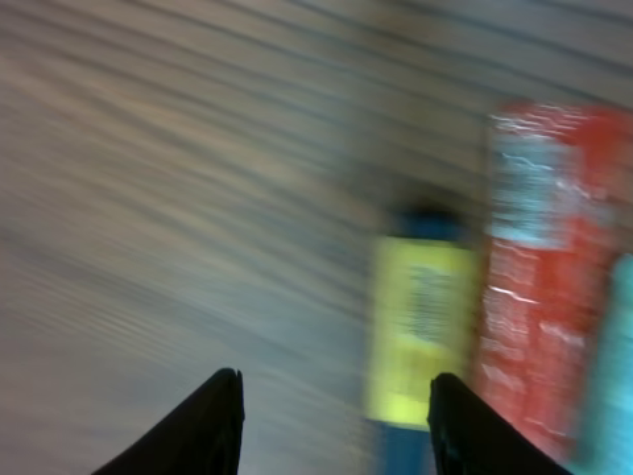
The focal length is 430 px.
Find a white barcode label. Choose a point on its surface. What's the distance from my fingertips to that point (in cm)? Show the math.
Where the fingertips would meet: pixel (339, 392), depth ≈ 9.5 cm
White barcode label: pixel (533, 170), depth ≈ 13.5 cm
Ahead = object depth − fingertip depth = 13.5 − 9.5 = 4.0 cm
Right of the fingertips ≈ 6.1 cm
Down from the fingertips ≈ -5.5 cm
Total distance = √(ahead² + right² + down²) = √(4.0² + 6.1² + (-5.5)²) = 9.1 cm
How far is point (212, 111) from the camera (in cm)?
14.2
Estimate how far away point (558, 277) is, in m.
0.146
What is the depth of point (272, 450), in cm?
19.7
